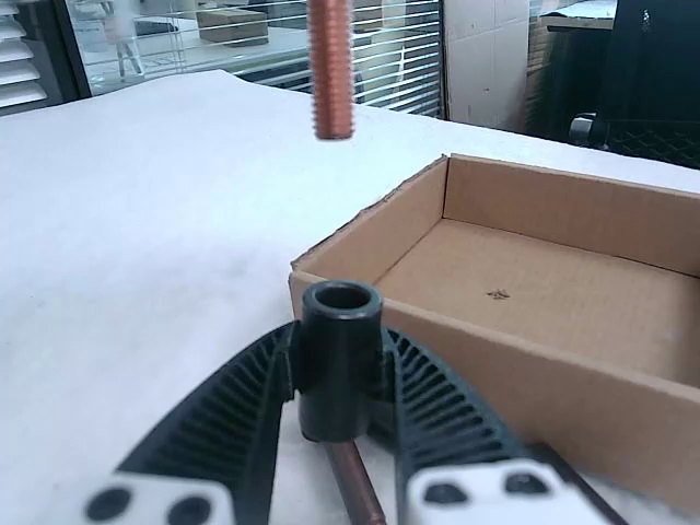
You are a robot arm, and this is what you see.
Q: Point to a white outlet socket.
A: I can't see the white outlet socket here.
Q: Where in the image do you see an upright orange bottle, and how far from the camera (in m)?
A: I don't see an upright orange bottle.
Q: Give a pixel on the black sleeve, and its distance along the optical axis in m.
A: (340, 354), 0.119 m
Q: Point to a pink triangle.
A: I don't see any pink triangle in this image.
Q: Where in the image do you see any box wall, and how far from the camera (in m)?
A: (459, 340), 0.157 m
